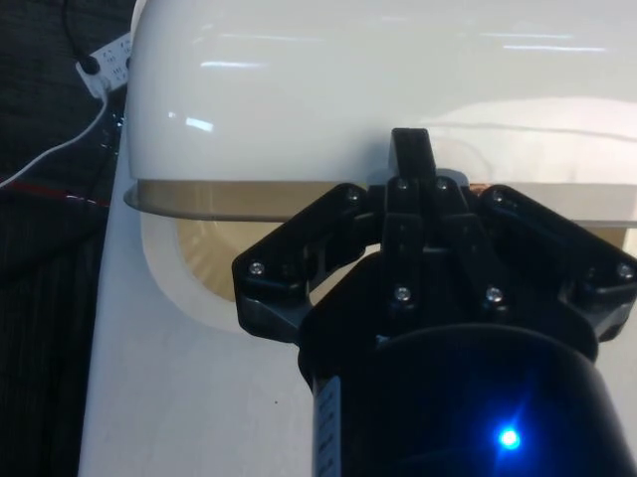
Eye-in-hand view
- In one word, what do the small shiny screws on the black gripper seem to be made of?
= Metal
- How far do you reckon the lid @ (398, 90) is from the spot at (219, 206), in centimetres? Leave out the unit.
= 9.6
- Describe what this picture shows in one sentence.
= A black robot gripper with a glowing blue light reaches toward a large, glossy, cream-white rounded cover on a white table, with a power strip and cables on the dark floor beside it.
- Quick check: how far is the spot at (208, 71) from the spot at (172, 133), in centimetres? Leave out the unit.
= 3.2
